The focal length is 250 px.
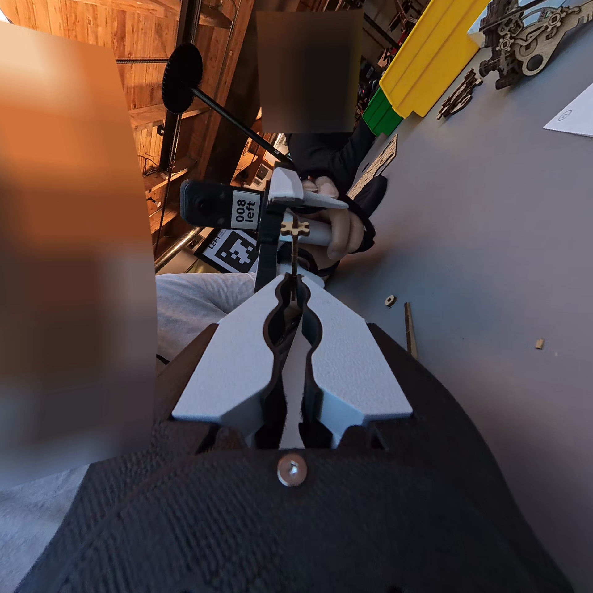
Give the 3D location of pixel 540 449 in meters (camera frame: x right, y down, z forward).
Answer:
(0.081, 0.051, 0.083)

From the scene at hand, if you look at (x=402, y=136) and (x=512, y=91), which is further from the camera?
(x=402, y=136)

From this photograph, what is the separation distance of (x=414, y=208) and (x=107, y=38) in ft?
13.78

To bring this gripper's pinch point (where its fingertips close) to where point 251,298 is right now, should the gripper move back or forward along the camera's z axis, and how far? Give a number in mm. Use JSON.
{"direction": "back", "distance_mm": 44}

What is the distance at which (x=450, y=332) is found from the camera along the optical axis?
0.463 feet

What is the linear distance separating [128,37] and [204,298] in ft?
14.05

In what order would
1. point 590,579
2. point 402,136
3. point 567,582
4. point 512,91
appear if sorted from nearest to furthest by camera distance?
point 567,582 < point 590,579 < point 512,91 < point 402,136

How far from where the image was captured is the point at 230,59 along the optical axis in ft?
13.97

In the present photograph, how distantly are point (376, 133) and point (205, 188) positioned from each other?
70.6 centimetres

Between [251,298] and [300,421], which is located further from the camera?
[300,421]

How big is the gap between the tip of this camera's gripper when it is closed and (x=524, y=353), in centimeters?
11.4

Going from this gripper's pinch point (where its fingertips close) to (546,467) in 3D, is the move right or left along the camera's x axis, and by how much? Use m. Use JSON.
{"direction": "right", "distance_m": 0.081}

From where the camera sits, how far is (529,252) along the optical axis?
125mm

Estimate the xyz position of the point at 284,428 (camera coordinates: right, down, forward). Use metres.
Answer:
(-0.012, 0.135, 0.254)

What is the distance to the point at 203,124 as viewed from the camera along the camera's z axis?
195.60 inches

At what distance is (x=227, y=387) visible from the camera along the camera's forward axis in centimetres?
7.1

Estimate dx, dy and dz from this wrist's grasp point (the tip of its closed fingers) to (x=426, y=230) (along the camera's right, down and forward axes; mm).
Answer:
(120, -47, 74)

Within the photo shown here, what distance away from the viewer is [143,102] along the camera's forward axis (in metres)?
3.64

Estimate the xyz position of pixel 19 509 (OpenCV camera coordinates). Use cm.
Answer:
(-22.7, 17.4, 20.4)

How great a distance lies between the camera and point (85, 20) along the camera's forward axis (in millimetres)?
2392

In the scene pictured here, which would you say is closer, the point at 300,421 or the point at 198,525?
the point at 198,525

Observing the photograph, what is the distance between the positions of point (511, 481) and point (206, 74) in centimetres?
607.9

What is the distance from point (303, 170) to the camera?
1065 mm

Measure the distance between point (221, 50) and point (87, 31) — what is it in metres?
2.42

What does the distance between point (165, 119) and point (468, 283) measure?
503.3cm

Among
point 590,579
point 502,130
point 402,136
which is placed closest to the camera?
point 590,579

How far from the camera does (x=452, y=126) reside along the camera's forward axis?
0.32 m
